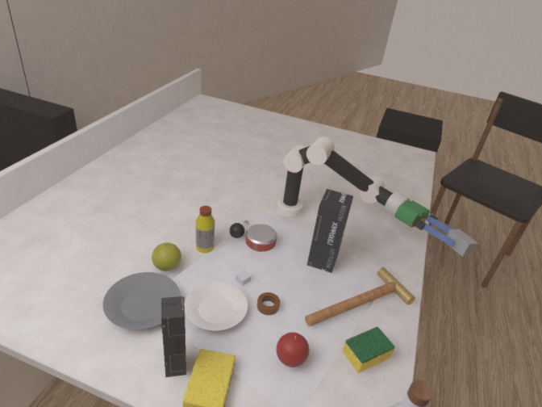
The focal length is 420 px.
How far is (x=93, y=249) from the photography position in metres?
1.06

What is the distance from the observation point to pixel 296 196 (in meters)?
1.23

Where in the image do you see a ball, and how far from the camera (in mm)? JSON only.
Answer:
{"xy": [236, 230], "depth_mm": 1129}

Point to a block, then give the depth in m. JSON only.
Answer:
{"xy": [462, 242], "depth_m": 1.053}

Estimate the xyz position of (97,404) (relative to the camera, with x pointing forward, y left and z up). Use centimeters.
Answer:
(148.5, 61.7, -71.6)

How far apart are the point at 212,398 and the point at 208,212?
43.6 cm

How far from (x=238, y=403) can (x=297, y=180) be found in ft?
2.04

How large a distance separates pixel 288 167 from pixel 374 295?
1.362ft

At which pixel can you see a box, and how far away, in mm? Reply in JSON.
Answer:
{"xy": [329, 229], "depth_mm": 1012}

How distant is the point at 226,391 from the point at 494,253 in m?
2.17

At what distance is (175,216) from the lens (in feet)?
3.97

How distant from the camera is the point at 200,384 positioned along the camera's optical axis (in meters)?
0.77

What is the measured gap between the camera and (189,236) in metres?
1.15

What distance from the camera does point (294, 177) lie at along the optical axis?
46.89 inches

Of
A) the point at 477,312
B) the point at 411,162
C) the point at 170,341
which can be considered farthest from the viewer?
the point at 477,312

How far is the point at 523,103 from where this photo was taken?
6.904 feet

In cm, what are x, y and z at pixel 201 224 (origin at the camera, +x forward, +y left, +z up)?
(104.4, 17.5, -5.1)

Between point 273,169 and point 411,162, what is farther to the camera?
point 411,162

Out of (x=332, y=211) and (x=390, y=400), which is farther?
(x=332, y=211)

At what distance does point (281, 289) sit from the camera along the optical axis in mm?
1018
